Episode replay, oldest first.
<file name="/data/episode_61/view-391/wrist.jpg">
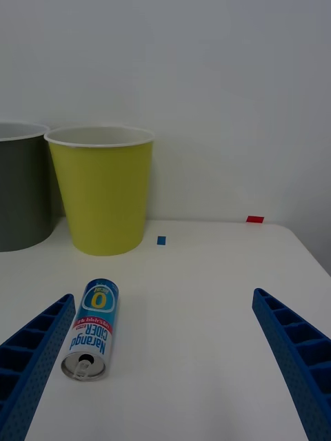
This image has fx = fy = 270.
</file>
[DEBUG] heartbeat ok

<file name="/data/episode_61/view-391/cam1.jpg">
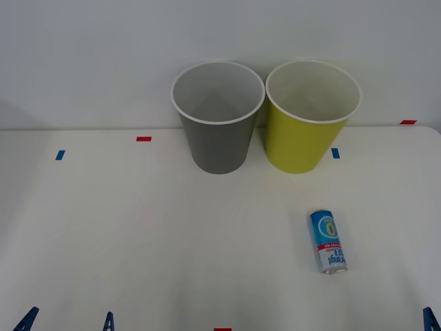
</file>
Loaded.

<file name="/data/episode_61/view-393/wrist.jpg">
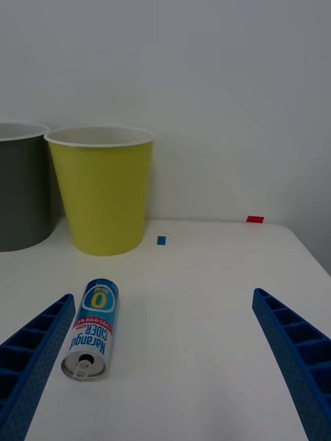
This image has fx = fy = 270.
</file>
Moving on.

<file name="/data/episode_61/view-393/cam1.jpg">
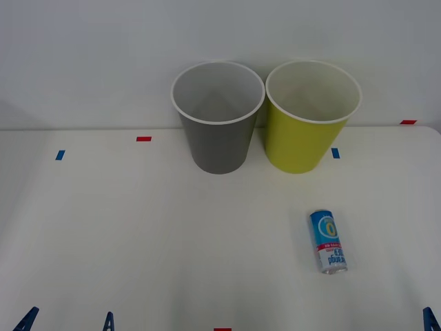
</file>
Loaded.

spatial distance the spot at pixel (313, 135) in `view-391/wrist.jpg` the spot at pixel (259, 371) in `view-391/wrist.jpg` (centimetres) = 52.7
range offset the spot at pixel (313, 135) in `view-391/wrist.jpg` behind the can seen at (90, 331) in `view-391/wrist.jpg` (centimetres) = 29.2
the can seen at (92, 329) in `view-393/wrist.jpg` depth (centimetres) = 32.8
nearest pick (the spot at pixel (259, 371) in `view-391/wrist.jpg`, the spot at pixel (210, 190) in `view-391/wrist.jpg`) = spot at pixel (259, 371) in `view-391/wrist.jpg`
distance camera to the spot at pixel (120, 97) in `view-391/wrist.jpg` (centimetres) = 57.1
